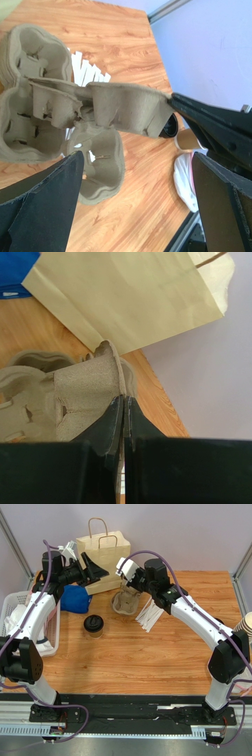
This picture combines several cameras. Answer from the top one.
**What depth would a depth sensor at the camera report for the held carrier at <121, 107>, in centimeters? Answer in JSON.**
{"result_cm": 24.8}

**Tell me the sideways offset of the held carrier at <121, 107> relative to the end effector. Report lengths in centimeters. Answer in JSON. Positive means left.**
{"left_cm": 1.9}

